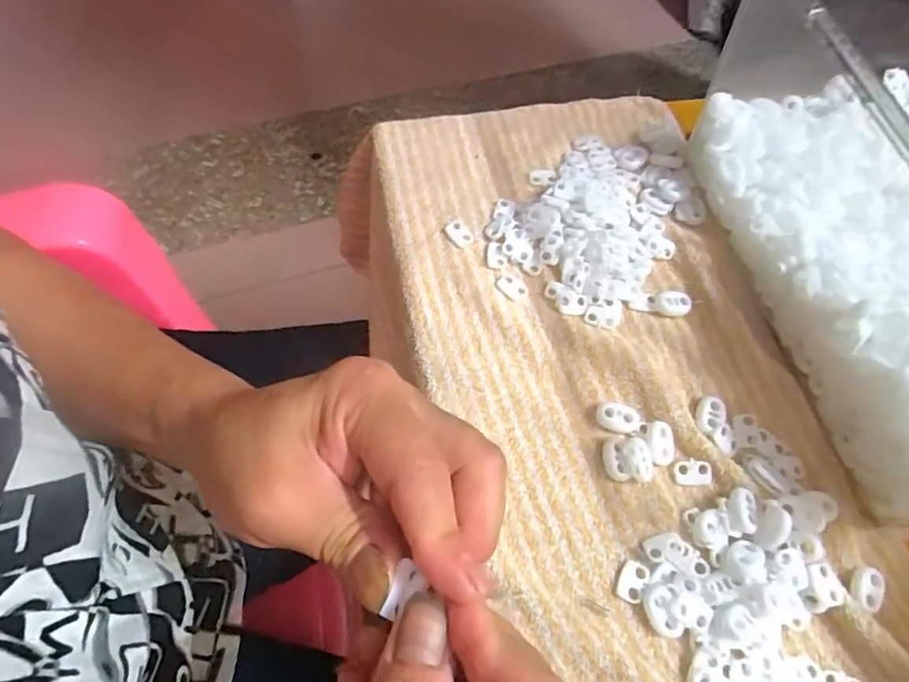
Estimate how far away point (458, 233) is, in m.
0.35
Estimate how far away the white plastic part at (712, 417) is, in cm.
30.4
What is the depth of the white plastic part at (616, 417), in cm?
30.1
